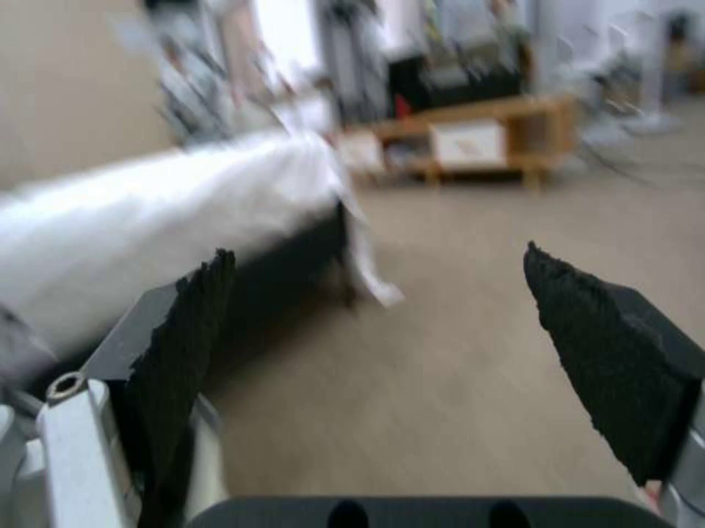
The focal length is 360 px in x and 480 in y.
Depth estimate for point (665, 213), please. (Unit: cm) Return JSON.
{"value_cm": 151.1}

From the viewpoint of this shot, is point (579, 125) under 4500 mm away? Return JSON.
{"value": true}

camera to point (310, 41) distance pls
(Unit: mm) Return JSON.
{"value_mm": 4245}

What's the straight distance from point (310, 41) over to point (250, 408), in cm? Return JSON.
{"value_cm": 395.8}

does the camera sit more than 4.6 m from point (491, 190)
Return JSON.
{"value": false}

